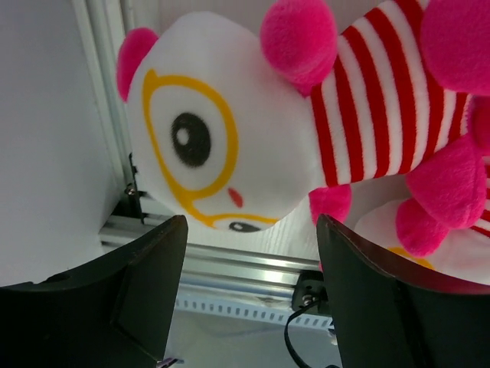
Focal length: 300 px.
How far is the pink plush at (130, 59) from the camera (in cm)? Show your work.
Real span ~ 3.2 cm
Opposite edges: (117, 86), (146, 28)
Span in pixels = sqrt((146 - 117)**2 + (86 - 28)**2) = 65 px
Depth = focal length * real span / span in pixels = 300 * 3.2 / 65 = 14.8 cm
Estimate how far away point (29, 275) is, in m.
0.21
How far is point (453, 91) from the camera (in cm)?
11.9
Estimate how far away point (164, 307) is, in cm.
11.2
